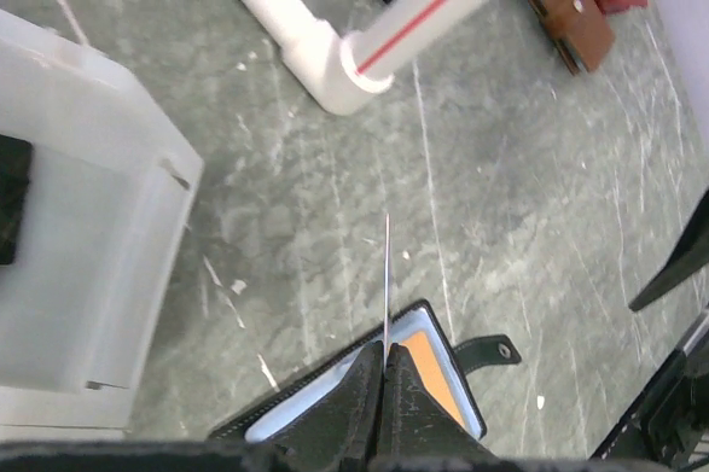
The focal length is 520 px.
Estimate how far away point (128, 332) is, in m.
0.20
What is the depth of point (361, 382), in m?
0.11
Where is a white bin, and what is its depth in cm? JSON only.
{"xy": [29, 355], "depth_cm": 21.3}
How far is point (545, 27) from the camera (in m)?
0.45
